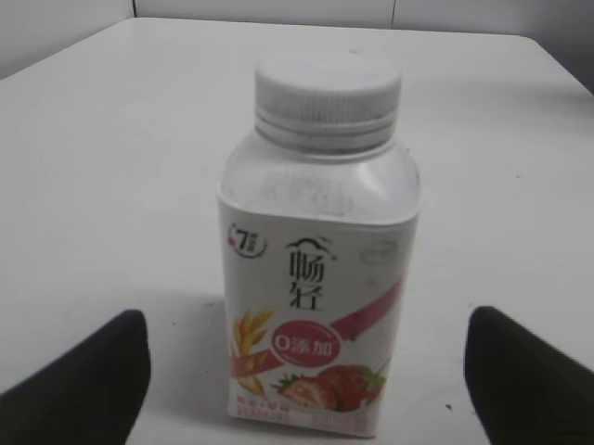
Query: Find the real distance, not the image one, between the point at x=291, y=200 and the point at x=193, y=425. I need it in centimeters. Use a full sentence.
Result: The estimated distance from the point at x=193, y=425 to the point at x=291, y=200 is 9.5 cm.
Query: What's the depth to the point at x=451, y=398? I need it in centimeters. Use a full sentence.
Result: From the lens, the point at x=451, y=398 is about 17.3 cm away.
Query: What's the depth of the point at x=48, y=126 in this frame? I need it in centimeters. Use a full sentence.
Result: In camera coordinates, the point at x=48, y=126 has a depth of 36.7 cm.
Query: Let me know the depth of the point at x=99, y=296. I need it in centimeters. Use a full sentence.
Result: In camera coordinates, the point at x=99, y=296 has a depth of 20.8 cm.
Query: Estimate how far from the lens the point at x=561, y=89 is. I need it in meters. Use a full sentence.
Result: The range from the camera to the point at x=561, y=89 is 0.479 m.
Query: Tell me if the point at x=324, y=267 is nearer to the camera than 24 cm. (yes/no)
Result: yes
